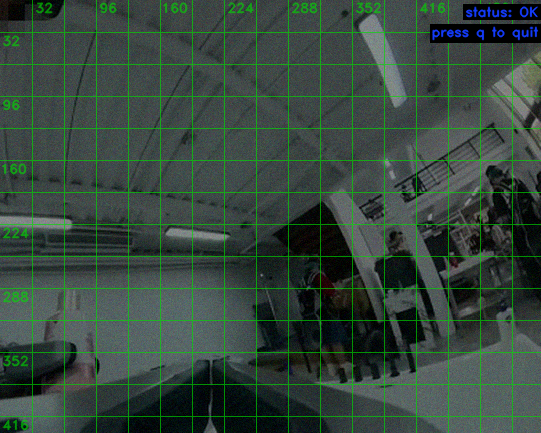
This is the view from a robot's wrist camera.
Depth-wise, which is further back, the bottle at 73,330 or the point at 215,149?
The point at 215,149 is the more distant one.
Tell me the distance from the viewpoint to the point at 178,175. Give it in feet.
Close to 7.8 ft.
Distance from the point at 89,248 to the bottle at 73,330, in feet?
Approximately 10.5 ft.
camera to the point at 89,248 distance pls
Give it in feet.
7.4 ft from the camera.
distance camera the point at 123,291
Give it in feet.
Approximately 9.1 ft.
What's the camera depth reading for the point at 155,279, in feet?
11.0 ft.
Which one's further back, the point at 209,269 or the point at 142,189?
Farther: the point at 209,269
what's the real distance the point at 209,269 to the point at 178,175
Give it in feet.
roughly 8.9 ft
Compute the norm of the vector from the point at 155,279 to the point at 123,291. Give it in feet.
About 2.2 ft.
